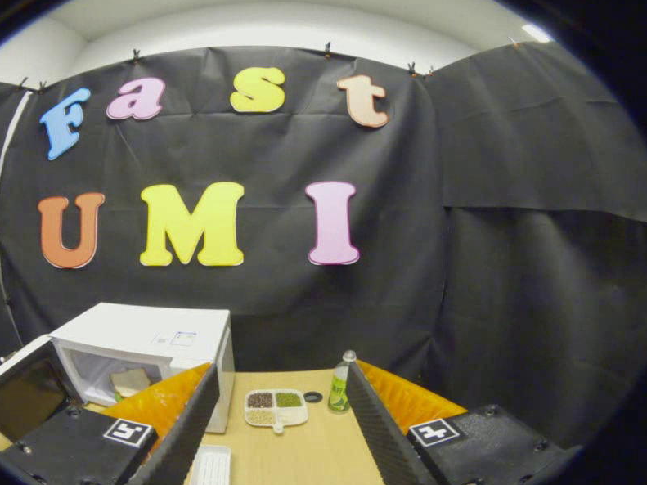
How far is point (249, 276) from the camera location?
0.802m

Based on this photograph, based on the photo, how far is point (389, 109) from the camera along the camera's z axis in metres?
0.919

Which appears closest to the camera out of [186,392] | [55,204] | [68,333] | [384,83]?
[186,392]

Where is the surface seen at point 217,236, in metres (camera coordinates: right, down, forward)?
(-0.331, -0.025, 0.780)

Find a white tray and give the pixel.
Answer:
(211,469)

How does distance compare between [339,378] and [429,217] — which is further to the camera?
[429,217]

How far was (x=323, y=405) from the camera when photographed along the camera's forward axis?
59.6cm

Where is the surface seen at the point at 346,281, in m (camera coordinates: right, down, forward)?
(0.081, 0.150, 0.883)

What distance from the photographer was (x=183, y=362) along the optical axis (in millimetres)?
379

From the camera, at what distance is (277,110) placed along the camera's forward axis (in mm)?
824

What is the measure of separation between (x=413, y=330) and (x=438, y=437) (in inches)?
39.30

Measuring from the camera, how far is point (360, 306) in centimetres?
89.8

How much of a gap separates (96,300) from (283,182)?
0.813 m

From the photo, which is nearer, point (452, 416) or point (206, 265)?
point (452, 416)

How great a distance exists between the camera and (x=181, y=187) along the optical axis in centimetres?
74.2

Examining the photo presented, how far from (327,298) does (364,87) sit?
0.953 m

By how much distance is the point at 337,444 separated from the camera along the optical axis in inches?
17.07

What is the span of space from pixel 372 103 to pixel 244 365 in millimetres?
1224
